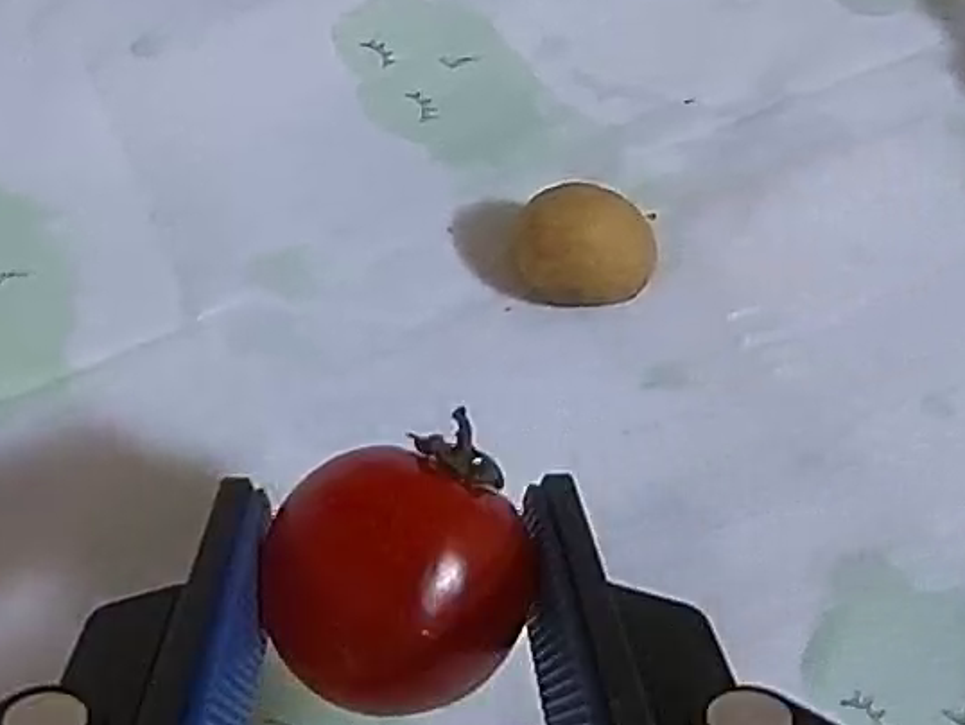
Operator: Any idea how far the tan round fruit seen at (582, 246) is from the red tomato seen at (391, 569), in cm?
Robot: It comes to 11.7 centimeters.
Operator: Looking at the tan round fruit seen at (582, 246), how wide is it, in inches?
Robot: I'd estimate 1.1 inches.
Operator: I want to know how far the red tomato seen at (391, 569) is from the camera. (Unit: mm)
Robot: Depth: 104 millimeters.
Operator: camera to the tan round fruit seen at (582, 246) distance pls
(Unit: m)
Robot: Estimated at 0.211 meters.
